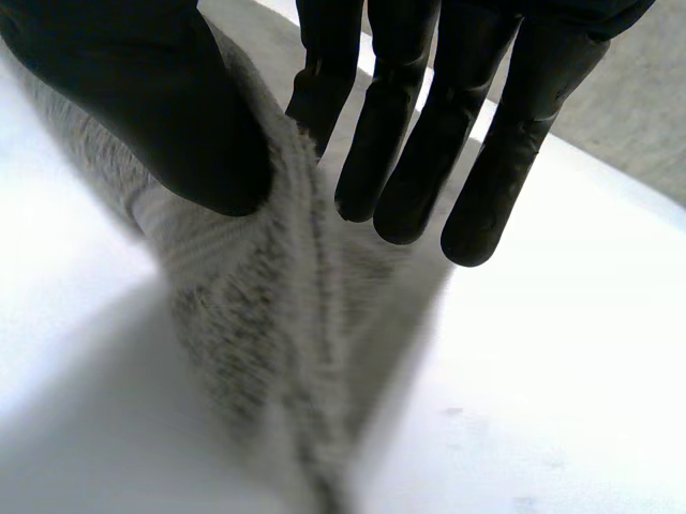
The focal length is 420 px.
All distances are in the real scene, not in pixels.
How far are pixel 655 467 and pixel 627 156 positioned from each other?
55.9 cm

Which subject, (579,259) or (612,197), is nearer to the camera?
(579,259)

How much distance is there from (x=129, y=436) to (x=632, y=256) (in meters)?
0.366

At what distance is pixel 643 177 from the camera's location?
1.963 ft

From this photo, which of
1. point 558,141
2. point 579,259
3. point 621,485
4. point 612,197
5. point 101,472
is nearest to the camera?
point 101,472

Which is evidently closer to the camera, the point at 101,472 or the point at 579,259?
the point at 101,472

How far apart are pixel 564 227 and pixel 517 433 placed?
0.709ft

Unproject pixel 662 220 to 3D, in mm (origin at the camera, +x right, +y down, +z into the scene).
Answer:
(358, -37, 462)

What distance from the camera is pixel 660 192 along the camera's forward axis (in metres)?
0.600

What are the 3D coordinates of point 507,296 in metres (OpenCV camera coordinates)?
(0.087, 0.022, 0.218)

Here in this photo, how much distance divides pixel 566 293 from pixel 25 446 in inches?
9.97

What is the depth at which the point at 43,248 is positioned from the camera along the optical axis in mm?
132

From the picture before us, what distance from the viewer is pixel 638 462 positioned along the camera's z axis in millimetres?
165

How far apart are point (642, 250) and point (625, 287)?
0.096m

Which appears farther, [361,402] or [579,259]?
[579,259]

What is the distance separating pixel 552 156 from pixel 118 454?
50.9cm

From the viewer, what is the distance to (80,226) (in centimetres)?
14.4

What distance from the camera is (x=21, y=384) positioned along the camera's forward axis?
0.103 metres

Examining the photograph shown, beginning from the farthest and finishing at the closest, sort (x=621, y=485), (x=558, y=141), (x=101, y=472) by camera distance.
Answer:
(x=558, y=141) > (x=621, y=485) > (x=101, y=472)

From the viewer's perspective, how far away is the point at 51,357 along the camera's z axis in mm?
110

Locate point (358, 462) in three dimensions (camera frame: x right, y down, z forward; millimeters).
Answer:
(6, 61, 123)

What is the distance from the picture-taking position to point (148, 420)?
10.9 cm

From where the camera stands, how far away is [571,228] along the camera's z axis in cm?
32.6
